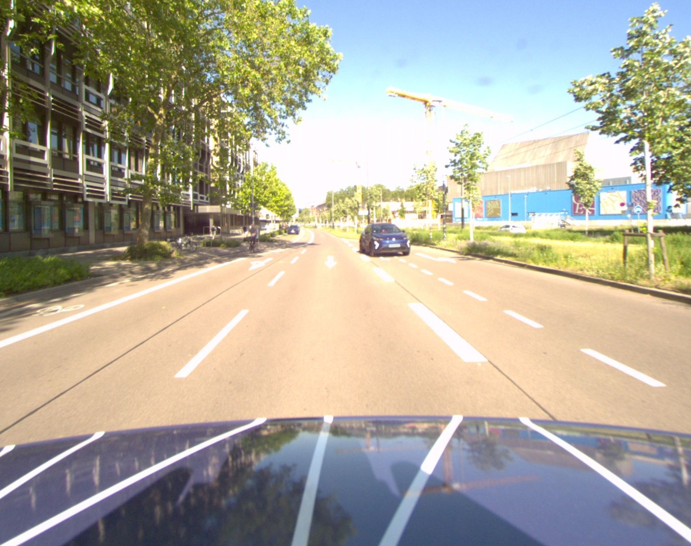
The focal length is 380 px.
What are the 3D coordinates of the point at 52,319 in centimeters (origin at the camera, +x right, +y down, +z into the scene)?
(-585, 89, 751)

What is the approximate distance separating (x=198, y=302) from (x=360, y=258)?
34.0 ft

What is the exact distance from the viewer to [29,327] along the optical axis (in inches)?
269

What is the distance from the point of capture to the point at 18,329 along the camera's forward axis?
674cm

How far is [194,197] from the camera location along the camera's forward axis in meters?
44.7

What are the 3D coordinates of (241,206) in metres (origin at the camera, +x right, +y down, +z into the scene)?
(-10.95, -6.98, 38.89)

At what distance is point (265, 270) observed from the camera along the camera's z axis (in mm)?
14238

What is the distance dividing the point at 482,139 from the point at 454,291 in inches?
455

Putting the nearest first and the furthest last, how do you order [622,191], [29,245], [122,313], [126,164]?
[122,313], [29,245], [126,164], [622,191]

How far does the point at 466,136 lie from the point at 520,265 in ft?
29.5

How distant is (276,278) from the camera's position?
1218 centimetres

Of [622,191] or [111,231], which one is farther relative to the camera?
[622,191]

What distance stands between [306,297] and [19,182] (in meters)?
17.5

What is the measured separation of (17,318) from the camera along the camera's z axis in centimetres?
766

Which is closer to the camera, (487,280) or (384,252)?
(487,280)

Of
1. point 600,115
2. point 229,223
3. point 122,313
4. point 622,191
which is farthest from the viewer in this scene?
point 622,191

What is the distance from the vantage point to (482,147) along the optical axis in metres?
17.8

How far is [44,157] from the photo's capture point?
1731cm

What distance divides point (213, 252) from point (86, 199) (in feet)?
25.1

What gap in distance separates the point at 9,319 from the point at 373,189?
38.4m

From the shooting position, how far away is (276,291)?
32.2ft

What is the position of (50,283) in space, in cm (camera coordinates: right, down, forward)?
(-809, 27, 1021)
